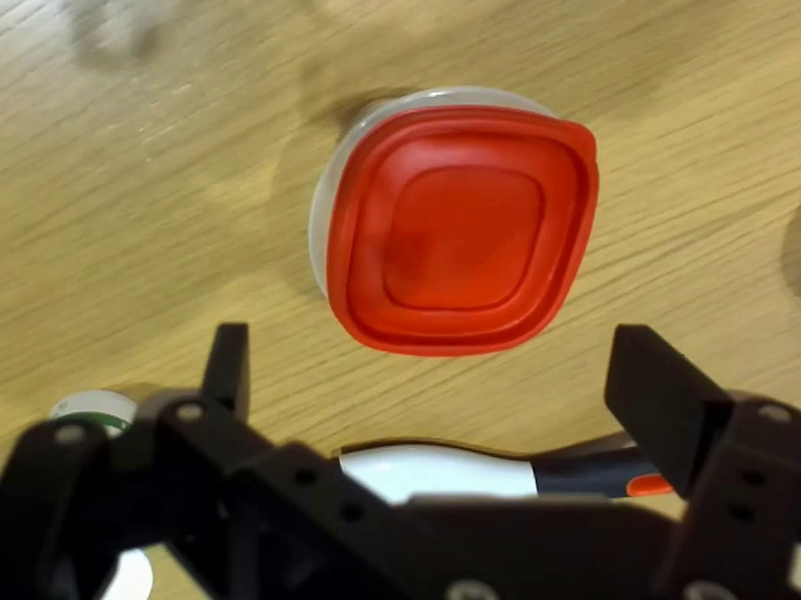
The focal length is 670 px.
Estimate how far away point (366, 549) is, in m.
0.08
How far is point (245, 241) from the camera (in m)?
0.36
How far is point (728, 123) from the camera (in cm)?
37.1
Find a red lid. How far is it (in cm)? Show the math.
Position in the image: (467, 191)
Endpoints: (332, 213), (584, 249)
Apparent size = sqrt((584 - 332)**2 + (249 - 213)**2) = 255 px
Real size ~ 11.5 cm
Depth = focal length * real size / apparent size = 670 * 11.5 / 255 = 30.2 cm
